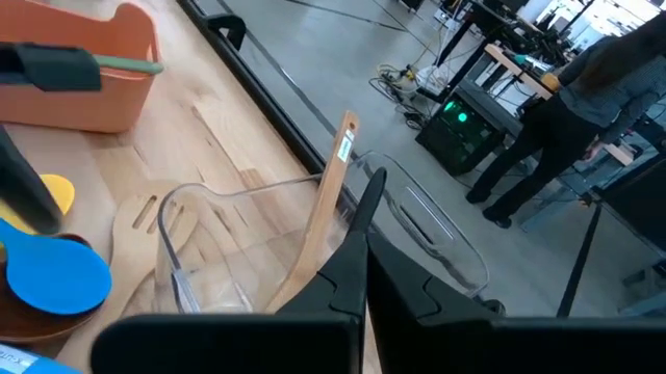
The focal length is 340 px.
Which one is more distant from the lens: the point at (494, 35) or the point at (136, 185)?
The point at (494, 35)
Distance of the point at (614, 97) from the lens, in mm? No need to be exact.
About 2184mm
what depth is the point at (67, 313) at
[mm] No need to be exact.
About 202mm
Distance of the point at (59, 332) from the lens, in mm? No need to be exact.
About 197mm
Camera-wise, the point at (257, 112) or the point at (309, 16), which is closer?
The point at (257, 112)
